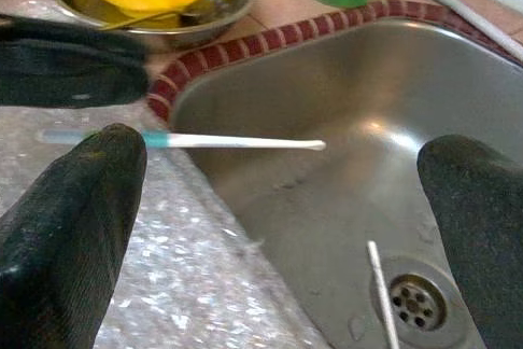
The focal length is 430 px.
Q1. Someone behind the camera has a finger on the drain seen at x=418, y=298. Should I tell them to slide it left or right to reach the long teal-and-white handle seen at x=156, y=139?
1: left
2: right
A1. 1

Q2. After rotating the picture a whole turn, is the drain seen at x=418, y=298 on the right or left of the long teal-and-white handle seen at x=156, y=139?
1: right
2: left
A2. 1

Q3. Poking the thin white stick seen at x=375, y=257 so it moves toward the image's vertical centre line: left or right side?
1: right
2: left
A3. 1

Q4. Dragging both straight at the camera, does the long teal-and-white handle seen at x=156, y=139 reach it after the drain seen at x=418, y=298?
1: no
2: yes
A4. 1

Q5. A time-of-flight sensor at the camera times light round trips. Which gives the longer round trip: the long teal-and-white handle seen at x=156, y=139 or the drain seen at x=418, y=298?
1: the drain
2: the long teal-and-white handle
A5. 1

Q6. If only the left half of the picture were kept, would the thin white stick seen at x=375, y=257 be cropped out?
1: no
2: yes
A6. 2

